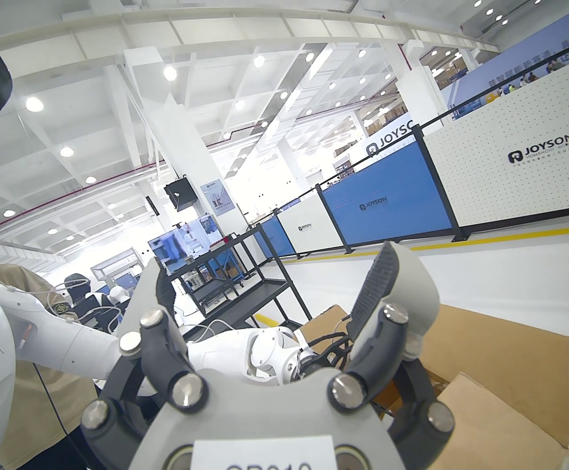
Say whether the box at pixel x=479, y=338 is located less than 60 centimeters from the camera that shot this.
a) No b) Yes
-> b) Yes
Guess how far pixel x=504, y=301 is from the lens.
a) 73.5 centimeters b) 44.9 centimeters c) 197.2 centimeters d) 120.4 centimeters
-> d) 120.4 centimeters
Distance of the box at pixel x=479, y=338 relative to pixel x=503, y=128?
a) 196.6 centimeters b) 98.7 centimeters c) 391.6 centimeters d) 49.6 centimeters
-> a) 196.6 centimeters
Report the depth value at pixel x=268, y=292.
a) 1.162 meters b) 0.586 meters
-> a) 1.162 meters
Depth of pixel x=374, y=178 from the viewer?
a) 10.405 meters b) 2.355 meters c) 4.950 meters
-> b) 2.355 meters
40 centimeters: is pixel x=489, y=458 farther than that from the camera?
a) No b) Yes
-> a) No
